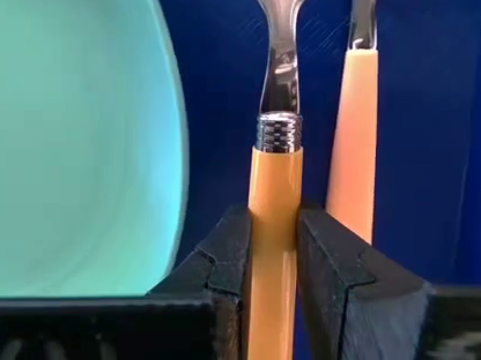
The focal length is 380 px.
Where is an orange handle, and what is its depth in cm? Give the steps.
Position in the image: (349, 204)
Edge pixels: (335, 144), (376, 146)
Size in pixels = √((376 − 335)² + (146 − 144)²) = 41 px
True size ≈ 1.6 cm
Distance from the camera = focal length × true size ÷ size in pixels = 380 × 1.6 ÷ 41 = 14.8 cm
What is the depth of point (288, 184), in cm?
9.8
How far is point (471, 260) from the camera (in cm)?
15.3
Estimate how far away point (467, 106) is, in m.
0.139
